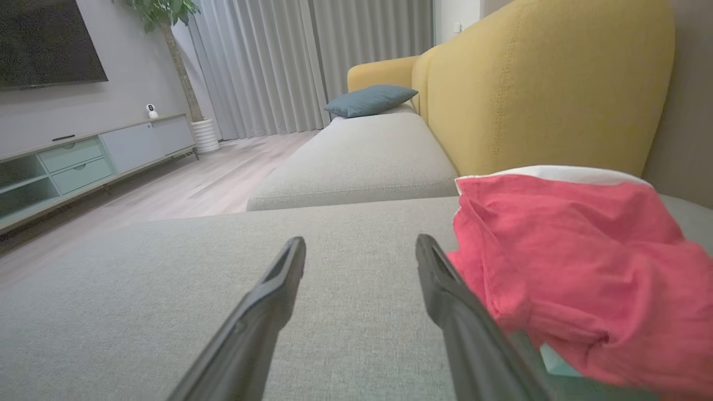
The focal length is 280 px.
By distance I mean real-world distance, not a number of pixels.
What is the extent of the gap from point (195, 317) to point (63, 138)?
265.1cm

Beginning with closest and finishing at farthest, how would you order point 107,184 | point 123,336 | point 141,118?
point 123,336 → point 107,184 → point 141,118

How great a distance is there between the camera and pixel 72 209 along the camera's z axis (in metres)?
2.008

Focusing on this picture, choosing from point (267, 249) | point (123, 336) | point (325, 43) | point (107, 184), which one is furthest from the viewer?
point (325, 43)

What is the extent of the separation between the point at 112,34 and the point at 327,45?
85.65 inches

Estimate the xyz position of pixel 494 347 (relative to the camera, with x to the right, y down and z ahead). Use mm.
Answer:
(32, 29, 64)

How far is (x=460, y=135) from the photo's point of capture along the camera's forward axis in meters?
0.712

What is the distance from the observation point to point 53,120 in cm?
192.5

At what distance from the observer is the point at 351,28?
3.251m

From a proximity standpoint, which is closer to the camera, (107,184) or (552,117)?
(552,117)

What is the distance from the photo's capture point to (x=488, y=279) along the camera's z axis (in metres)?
0.170

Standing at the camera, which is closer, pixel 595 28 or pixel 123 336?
pixel 123 336

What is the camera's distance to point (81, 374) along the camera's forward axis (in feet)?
0.754

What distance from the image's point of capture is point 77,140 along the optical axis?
1.811 metres

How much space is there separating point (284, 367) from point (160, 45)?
3963mm

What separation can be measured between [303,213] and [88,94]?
2.934 meters

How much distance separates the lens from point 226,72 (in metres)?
3.639

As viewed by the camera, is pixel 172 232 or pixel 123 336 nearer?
pixel 123 336

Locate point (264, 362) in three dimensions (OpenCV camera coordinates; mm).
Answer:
(-24, 36, 69)

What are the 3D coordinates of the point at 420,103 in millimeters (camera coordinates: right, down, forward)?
(392, -742, 1700)

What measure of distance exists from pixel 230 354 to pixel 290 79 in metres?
4.108

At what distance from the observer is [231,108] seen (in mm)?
3862

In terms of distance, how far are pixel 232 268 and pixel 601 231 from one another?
0.360m
